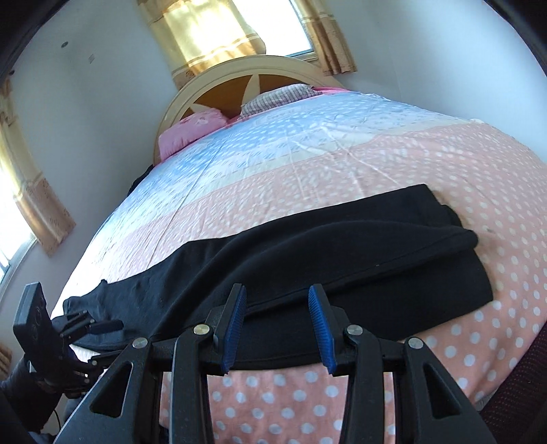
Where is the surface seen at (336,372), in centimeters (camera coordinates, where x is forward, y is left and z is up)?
(6.3, -2.2, -5.1)

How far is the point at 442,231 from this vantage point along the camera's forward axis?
0.136 meters

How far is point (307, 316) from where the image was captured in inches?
6.27

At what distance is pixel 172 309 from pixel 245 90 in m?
1.855

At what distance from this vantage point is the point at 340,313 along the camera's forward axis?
3.54 inches

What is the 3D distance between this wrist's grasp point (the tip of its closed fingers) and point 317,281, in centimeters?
5.3

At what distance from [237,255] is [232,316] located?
5.39 inches

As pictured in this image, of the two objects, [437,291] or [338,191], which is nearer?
[437,291]

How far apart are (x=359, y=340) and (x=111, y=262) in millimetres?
621

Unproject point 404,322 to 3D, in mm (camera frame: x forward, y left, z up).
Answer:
(124, -96, -66)

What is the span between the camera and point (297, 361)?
141 millimetres

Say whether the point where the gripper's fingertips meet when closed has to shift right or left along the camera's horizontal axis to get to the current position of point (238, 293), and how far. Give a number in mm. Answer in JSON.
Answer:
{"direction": "left", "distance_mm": 21}

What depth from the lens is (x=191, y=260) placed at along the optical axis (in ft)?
0.864

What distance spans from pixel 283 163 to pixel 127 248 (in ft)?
1.513

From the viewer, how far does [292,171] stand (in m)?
0.392

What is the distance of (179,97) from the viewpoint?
1459 mm

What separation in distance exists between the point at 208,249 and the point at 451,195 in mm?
314

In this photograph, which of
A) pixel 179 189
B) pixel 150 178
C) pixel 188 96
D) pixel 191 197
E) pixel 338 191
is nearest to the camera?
pixel 338 191

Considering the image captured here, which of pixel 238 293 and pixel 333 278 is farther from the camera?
pixel 333 278

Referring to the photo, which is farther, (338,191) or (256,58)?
(256,58)

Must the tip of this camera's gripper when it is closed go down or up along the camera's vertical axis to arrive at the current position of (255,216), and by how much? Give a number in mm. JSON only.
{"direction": "up", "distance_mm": 62}

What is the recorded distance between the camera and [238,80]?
1417 mm

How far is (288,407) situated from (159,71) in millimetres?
2322

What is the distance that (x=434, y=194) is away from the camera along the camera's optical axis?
189 millimetres

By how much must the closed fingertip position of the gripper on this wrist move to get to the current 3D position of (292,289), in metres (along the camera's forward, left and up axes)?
(0.046, -0.013, -0.011)

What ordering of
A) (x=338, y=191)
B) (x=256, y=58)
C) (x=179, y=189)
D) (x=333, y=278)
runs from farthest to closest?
1. (x=256, y=58)
2. (x=179, y=189)
3. (x=338, y=191)
4. (x=333, y=278)

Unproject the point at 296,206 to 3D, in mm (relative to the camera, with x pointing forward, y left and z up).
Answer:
(282, -28, 38)
